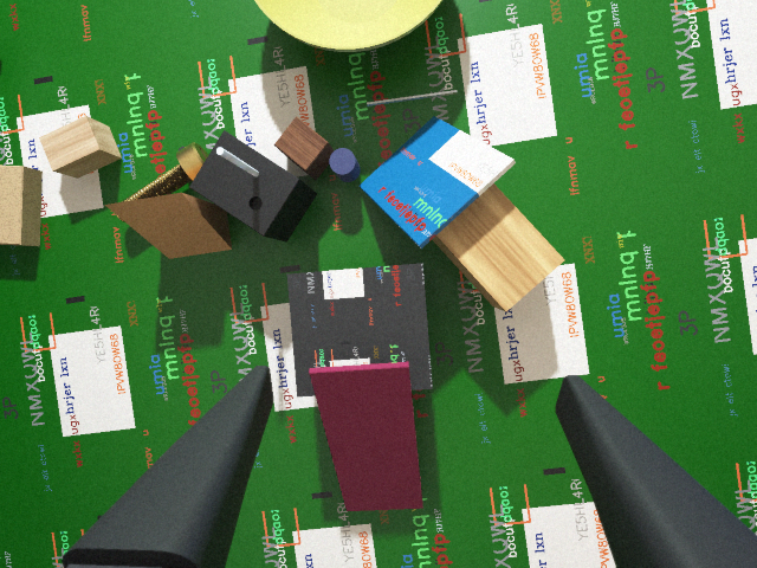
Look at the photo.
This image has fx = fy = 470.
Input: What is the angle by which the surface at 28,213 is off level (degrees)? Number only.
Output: 90
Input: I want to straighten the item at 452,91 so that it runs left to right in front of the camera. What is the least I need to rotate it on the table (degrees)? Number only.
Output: 6
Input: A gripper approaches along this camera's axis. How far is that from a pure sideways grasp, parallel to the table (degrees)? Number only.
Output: 85
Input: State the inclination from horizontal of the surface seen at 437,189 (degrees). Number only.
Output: 46
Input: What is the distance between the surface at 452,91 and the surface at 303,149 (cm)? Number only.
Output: 12.5
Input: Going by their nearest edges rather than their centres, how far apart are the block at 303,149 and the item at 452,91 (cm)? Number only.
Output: 4.4
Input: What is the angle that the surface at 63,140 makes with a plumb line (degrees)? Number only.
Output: 90
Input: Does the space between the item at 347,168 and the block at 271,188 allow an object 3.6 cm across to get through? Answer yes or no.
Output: No.
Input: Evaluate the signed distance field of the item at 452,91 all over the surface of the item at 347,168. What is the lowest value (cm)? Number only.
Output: 4.2
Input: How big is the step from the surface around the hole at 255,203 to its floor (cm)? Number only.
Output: 0.7
